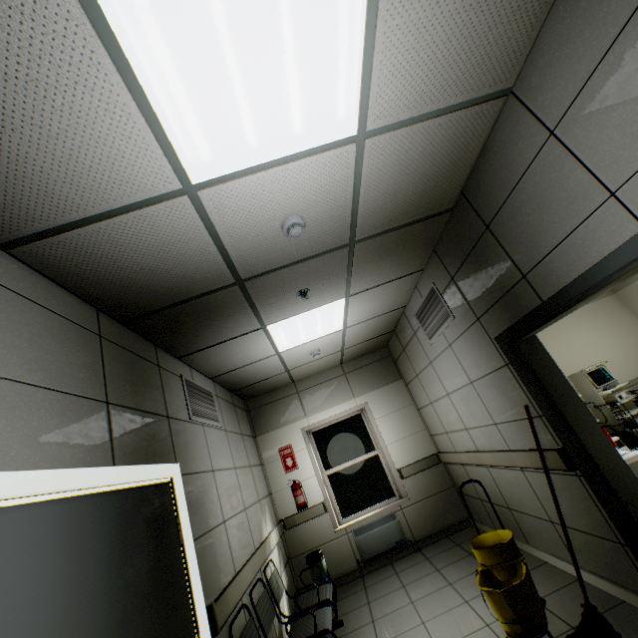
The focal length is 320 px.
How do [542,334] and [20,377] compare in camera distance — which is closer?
[20,377]

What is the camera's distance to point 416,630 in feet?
10.5

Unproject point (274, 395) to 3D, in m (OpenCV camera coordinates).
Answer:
(-0.87, 1.49, 6.23)

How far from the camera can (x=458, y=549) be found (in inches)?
180

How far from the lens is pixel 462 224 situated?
9.31 ft

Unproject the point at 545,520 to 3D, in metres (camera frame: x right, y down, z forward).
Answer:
(2.29, 2.04, 3.22)

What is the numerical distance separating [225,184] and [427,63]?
1193 mm

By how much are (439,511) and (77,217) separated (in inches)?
245

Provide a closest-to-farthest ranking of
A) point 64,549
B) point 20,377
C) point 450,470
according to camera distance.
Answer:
point 64,549 < point 20,377 < point 450,470

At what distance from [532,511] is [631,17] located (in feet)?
13.2

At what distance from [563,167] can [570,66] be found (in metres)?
0.48

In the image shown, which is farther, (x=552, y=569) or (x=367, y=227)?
(x=552, y=569)

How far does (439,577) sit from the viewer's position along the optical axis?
4031 millimetres

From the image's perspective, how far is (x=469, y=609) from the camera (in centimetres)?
318

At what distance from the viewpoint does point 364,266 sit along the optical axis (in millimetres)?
3180

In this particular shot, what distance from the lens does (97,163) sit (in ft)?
4.70

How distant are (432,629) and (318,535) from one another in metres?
2.51

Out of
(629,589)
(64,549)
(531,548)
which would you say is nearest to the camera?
(64,549)

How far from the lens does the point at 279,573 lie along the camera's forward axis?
433 centimetres

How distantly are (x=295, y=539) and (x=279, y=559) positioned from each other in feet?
2.54

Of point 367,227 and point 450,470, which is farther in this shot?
point 450,470

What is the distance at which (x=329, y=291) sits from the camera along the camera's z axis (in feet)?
11.1

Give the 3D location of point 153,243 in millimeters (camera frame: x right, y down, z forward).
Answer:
(-1014, -460, 1948)
